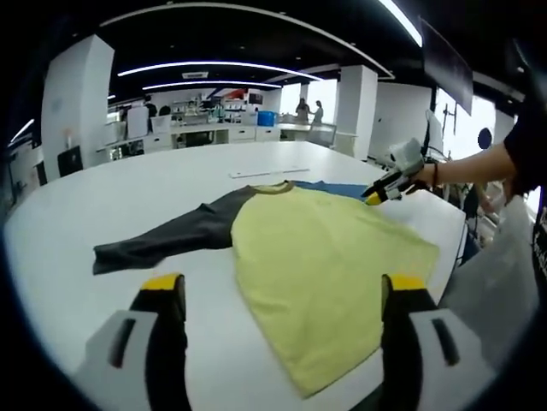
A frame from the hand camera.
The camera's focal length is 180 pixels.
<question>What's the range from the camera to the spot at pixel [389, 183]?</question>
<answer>38.6 centimeters</answer>
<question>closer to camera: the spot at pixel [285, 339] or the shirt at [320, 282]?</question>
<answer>the spot at pixel [285, 339]</answer>
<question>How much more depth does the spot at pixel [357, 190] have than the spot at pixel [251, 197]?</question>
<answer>10.9 centimeters</answer>
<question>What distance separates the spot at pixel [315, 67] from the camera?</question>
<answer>447.9 centimeters</answer>
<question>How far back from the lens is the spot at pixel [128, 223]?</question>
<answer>27.8 centimeters</answer>
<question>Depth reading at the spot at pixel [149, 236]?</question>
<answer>25.4 centimeters</answer>
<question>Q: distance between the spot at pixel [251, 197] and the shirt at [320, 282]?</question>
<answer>26.2 centimeters</answer>
